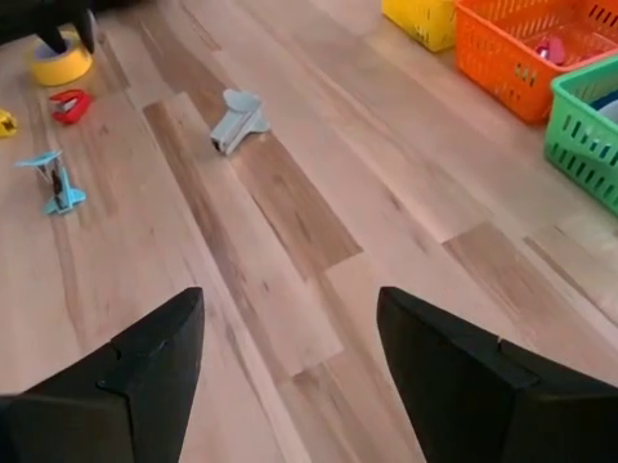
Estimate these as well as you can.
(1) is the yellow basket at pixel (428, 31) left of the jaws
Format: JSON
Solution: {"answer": false}
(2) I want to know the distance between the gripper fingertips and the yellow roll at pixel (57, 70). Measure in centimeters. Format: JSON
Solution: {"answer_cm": 41.7}
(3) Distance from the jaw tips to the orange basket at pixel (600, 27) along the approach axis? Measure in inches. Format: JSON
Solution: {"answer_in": 11.8}
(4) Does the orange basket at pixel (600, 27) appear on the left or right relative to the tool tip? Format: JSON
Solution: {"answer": "right"}
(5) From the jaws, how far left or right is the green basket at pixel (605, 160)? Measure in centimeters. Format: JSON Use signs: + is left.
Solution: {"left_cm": -19.5}
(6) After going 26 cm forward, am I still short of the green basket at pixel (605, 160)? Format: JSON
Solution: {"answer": false}
